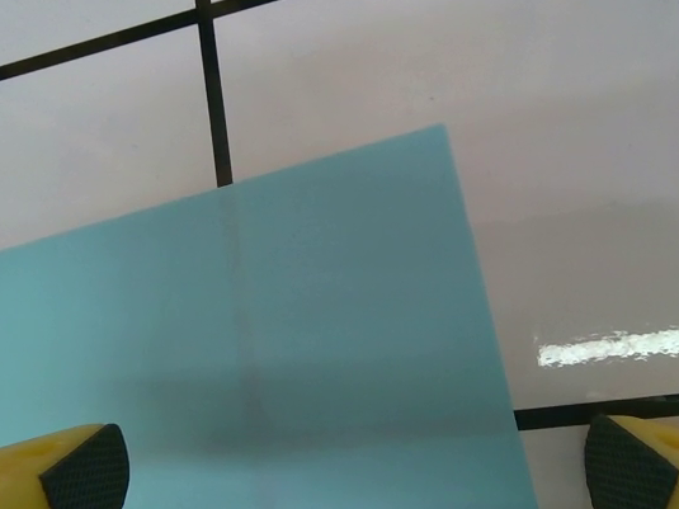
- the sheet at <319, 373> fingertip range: 2cm.
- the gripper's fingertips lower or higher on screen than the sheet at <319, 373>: Lower.
